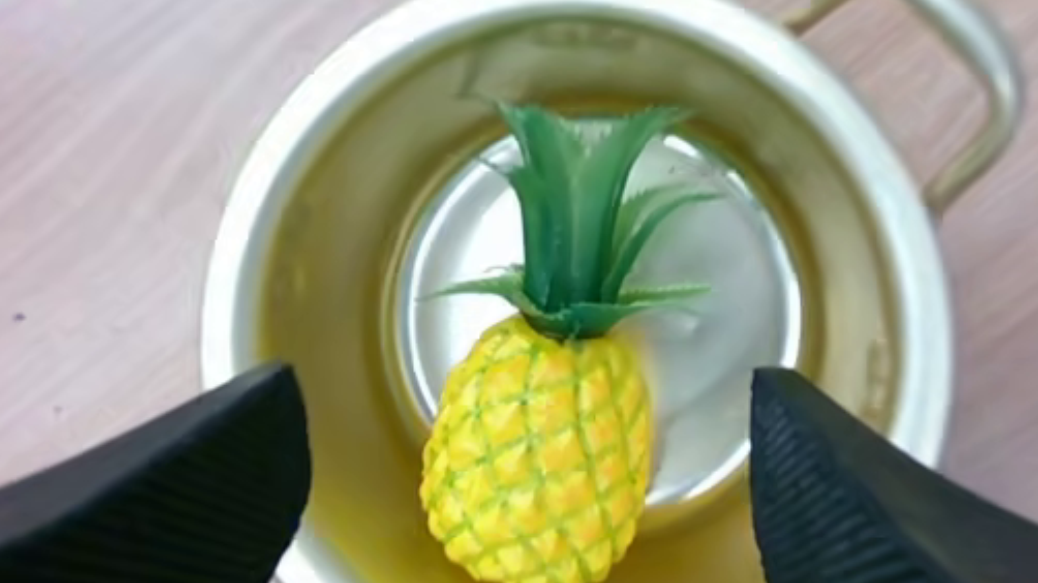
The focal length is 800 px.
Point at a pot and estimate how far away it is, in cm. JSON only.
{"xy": [416, 203], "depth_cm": 21.4}
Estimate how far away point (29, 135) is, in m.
0.265
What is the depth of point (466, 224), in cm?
22.3
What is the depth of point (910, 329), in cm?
15.5
